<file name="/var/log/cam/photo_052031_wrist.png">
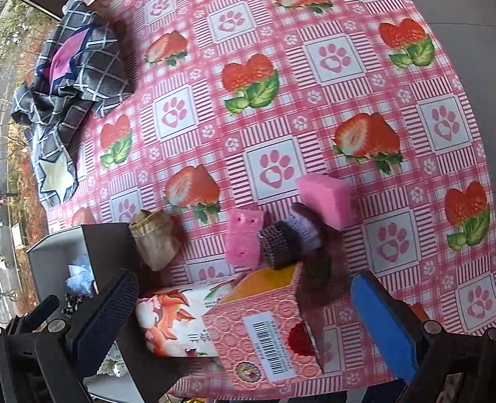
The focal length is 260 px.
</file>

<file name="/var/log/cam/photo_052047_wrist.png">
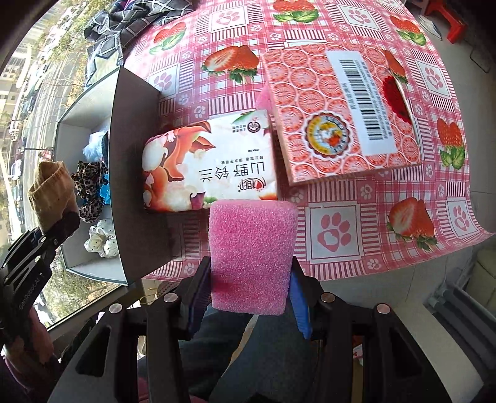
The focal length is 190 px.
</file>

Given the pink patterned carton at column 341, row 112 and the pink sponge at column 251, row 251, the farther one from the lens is the pink sponge.
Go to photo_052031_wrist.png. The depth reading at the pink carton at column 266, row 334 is 0.17 meters.
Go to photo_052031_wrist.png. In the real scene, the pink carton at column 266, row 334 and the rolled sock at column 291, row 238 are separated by 0.11 meters, point to point.
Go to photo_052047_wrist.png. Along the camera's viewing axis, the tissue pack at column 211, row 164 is 0.17 meters out.
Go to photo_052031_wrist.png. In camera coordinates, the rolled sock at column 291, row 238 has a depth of 0.26 meters.
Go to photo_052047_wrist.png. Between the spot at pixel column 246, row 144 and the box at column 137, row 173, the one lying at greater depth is the box at column 137, row 173.
